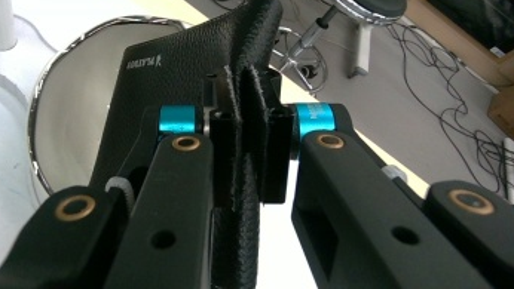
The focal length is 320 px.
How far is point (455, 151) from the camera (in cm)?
158.0
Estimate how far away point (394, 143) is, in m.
1.440
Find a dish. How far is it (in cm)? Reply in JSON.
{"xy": [46, 104], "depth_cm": 16.8}
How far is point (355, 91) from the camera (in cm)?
152.4
